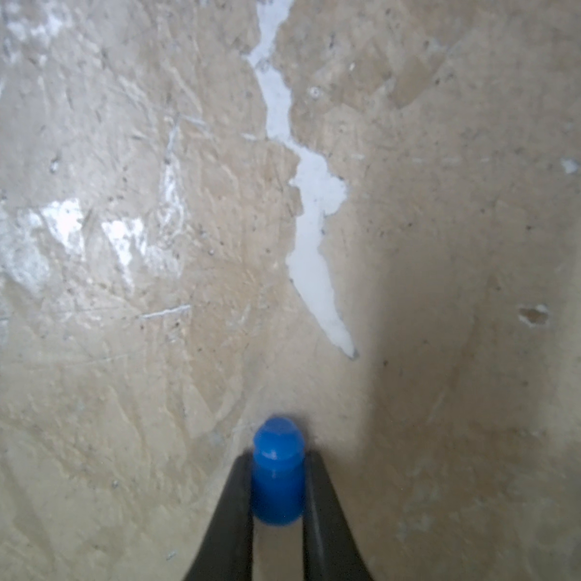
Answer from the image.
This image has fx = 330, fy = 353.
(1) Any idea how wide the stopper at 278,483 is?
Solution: 1.4 cm
